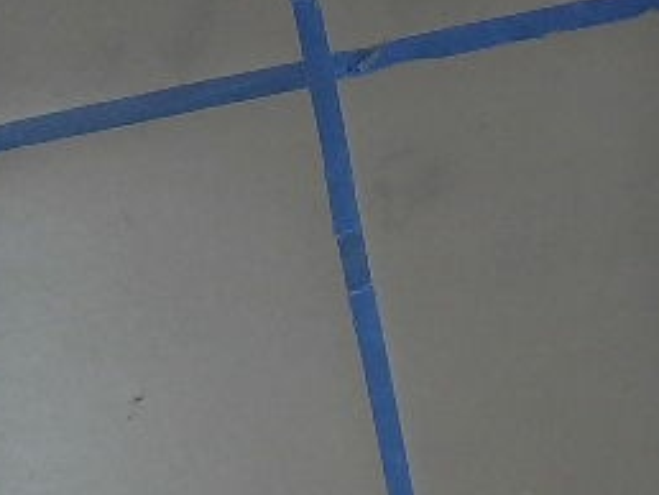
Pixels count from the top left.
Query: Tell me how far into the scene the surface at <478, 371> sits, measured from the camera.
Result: 46.3 cm
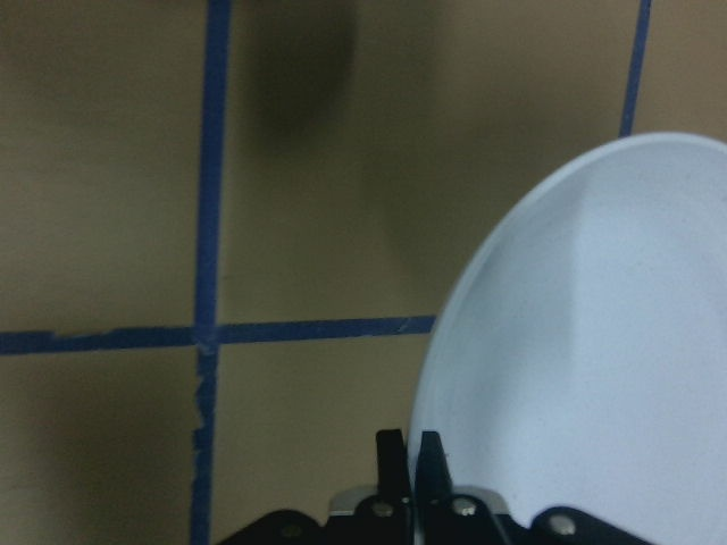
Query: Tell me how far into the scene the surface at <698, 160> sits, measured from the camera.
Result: 17.6 cm
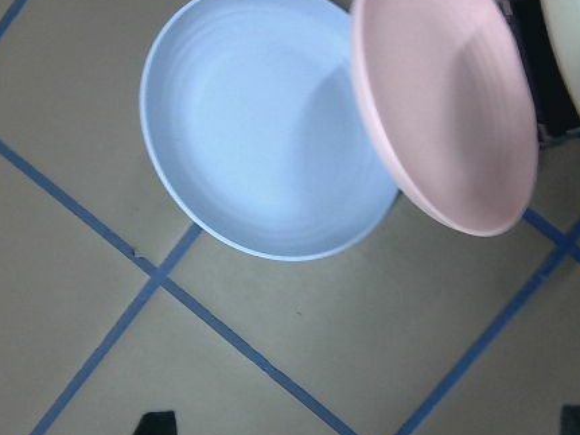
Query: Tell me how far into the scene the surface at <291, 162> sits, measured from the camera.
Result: 44.4 cm
